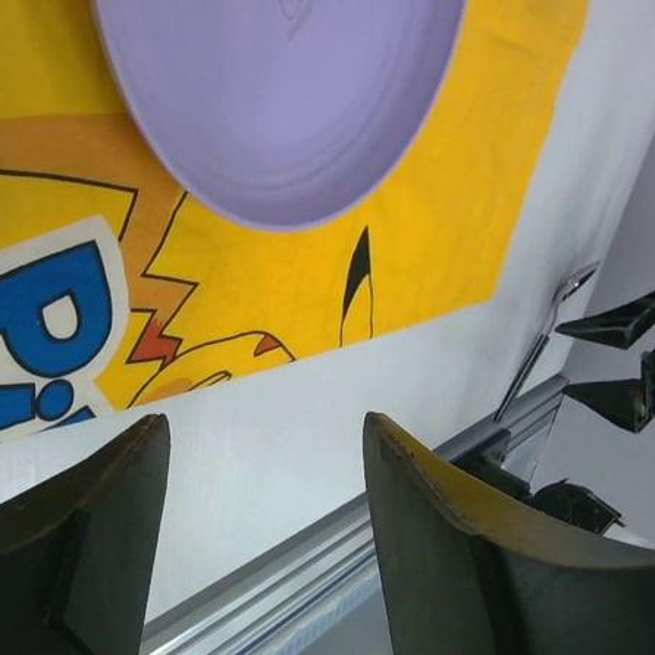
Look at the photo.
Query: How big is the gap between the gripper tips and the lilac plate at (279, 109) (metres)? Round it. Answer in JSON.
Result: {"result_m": 0.16}
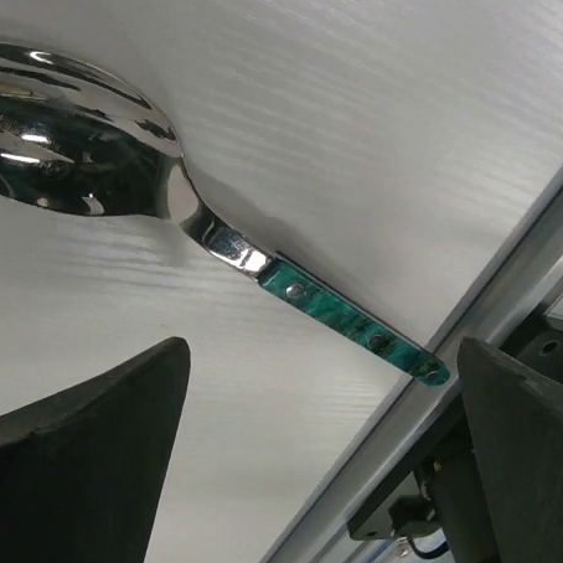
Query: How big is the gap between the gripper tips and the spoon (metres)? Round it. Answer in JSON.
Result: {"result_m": 0.09}
